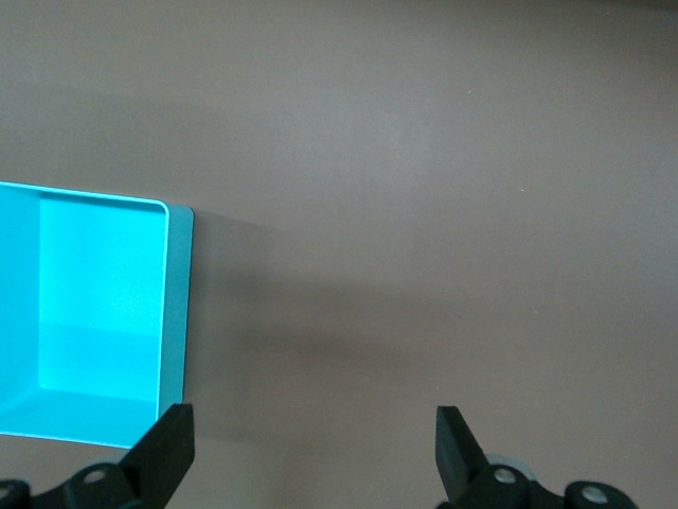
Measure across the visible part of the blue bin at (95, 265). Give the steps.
Physical size ≈ 33.4 cm
Opposite edges: (82, 441), (97, 194)
Size in pixels = √((97 − 82)² + (441 − 194)²) = 247 px
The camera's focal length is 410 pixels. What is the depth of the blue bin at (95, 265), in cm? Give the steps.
Depth = focal length × physical size ÷ size in pixels = 410 × 33.4 ÷ 247 = 55.4 cm
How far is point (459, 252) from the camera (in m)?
0.581
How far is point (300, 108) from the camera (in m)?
0.560
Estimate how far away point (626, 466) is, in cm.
61.8
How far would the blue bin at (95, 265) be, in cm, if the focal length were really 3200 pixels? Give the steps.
Depth = focal length × physical size ÷ size in pixels = 3200 × 33.4 ÷ 247 = 432.7 cm
